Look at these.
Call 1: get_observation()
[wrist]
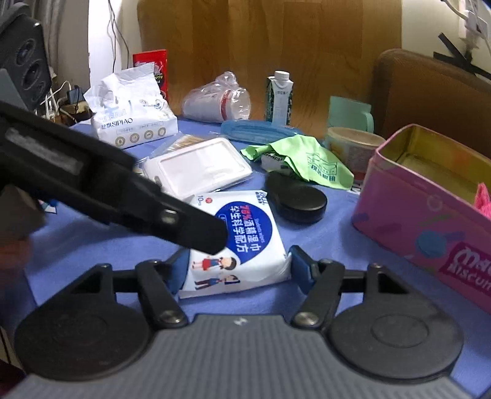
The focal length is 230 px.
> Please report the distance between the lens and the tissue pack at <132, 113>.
341 millimetres
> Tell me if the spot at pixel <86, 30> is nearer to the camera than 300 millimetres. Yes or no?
No
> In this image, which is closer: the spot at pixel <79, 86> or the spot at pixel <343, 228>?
The spot at pixel <343, 228>
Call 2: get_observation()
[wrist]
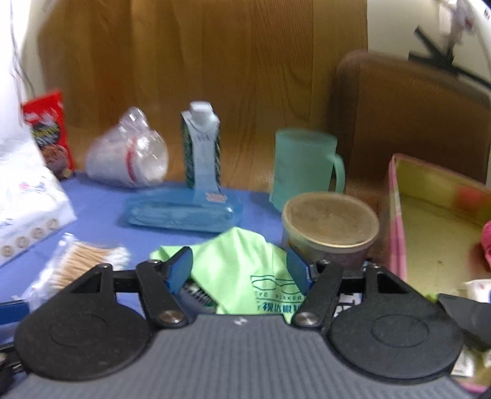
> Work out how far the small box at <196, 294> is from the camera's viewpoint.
145 millimetres
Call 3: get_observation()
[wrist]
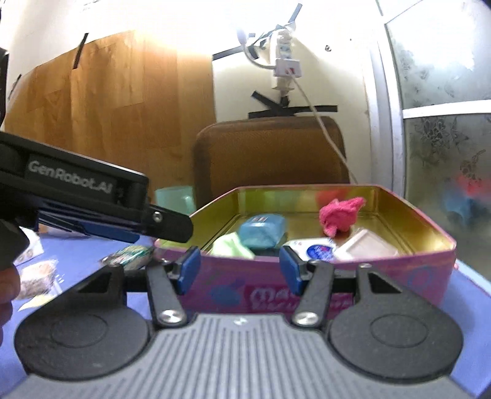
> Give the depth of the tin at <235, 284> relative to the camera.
183 millimetres
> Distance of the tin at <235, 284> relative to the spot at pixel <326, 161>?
418 millimetres
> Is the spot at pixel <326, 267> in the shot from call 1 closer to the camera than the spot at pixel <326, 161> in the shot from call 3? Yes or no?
Yes
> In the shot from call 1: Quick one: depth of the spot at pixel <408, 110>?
329 millimetres
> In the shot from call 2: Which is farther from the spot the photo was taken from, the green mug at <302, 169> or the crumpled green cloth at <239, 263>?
The green mug
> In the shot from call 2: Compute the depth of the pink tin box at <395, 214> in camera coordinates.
140 millimetres
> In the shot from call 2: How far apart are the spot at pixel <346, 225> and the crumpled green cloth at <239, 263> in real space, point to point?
88 millimetres
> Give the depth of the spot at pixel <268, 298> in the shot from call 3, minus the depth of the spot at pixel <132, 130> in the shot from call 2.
-177 millimetres
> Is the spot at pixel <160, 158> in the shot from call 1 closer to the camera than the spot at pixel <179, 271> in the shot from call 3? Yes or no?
No
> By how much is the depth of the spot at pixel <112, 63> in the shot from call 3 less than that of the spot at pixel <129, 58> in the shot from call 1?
202 millimetres
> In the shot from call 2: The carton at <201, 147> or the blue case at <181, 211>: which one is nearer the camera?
The blue case
